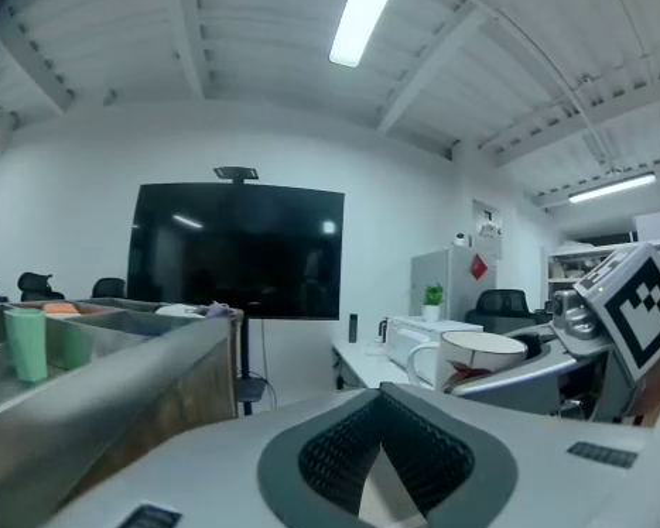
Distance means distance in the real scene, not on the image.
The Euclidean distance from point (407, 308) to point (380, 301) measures 0.9 ft.
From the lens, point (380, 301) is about 5.7 ft away.
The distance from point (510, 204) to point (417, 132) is 4.7 ft.
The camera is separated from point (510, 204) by 6.5 ft.
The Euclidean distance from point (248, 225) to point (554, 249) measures 14.6 ft.
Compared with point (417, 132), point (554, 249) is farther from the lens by 1.4 ft.
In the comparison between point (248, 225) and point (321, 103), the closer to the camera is point (248, 225).
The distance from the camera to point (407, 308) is 5.8 ft.
